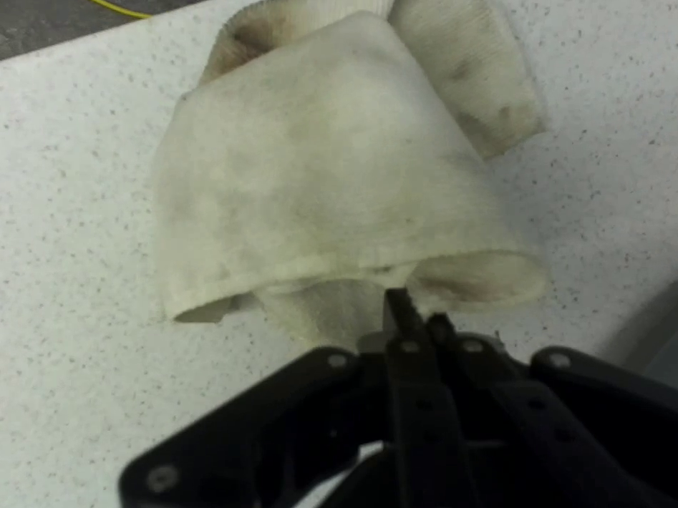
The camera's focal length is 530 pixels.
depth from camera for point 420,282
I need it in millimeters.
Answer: 196 mm
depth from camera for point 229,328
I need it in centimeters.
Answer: 26.1 cm
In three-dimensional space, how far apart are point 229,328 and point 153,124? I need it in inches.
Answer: 4.1 in
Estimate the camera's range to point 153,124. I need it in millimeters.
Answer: 228 mm
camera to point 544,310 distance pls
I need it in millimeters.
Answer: 283 mm
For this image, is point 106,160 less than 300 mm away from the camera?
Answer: yes
